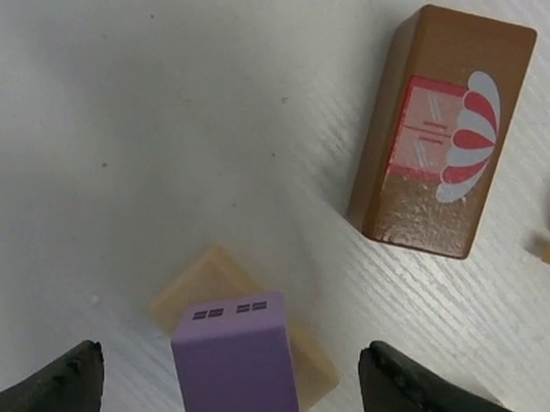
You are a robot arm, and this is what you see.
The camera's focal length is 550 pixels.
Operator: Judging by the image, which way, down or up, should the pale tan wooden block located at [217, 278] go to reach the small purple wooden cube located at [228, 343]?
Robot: down
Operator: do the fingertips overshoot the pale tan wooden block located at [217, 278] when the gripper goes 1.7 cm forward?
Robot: no
